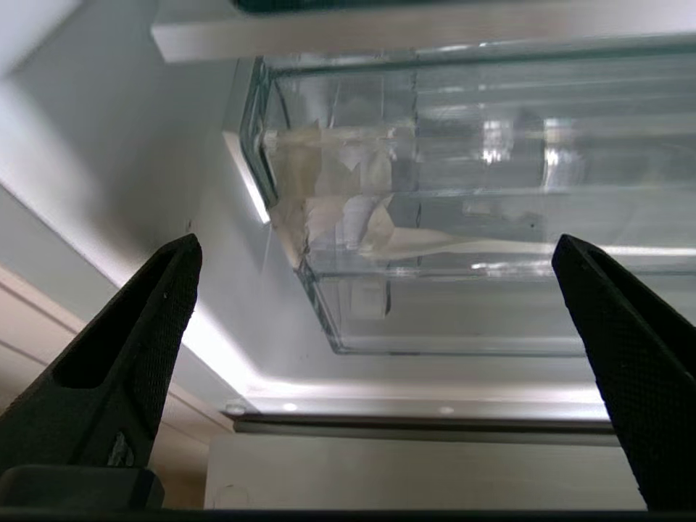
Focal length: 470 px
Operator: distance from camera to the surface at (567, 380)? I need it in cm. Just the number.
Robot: 22.6
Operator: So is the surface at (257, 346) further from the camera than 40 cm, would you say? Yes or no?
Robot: no
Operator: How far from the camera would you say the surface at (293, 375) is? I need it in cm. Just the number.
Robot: 23.4
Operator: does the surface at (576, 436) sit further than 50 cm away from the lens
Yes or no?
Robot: no
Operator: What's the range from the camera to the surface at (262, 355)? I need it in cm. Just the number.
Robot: 22.6
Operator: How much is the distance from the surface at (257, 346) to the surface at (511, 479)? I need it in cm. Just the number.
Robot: 15.2
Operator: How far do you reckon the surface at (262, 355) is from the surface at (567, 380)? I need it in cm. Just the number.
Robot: 14.7
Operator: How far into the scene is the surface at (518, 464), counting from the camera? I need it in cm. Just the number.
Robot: 25.0
